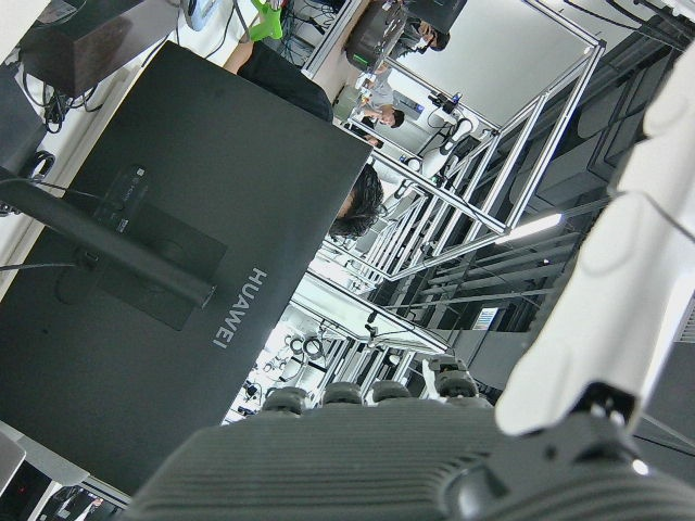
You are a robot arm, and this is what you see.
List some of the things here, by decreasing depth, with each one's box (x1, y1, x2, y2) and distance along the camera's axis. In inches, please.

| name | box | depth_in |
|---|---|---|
| green plastic object | [249, 0, 282, 41] | 42.5 |
| black computer monitor | [0, 43, 370, 493] | 25.2 |
| black rectangular box | [21, 0, 179, 98] | 21.8 |

